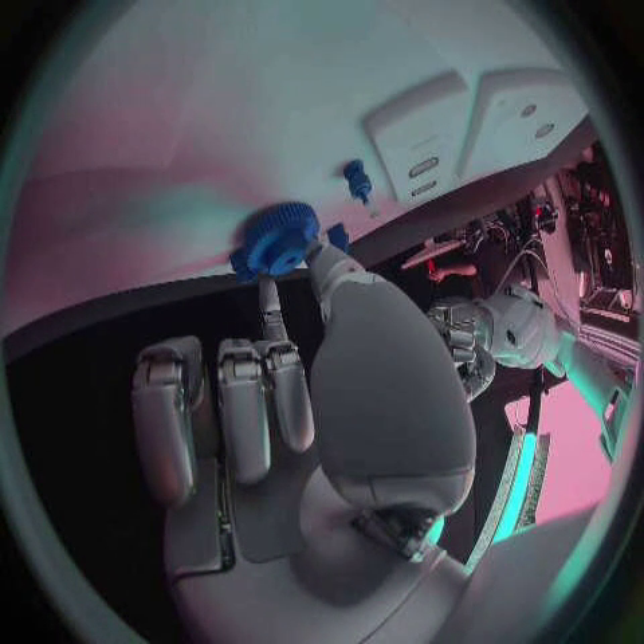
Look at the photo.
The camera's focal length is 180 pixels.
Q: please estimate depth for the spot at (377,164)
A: Looking through the camera, the spot at (377,164) is about 9.8 centimeters away.
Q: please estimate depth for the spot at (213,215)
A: Looking through the camera, the spot at (213,215) is about 8.7 centimeters away.
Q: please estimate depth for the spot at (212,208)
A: Looking through the camera, the spot at (212,208) is about 8.1 centimeters away.
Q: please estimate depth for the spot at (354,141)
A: Looking through the camera, the spot at (354,141) is about 7.5 centimeters away.
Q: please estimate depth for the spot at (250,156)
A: Looking through the camera, the spot at (250,156) is about 6.3 centimeters away.
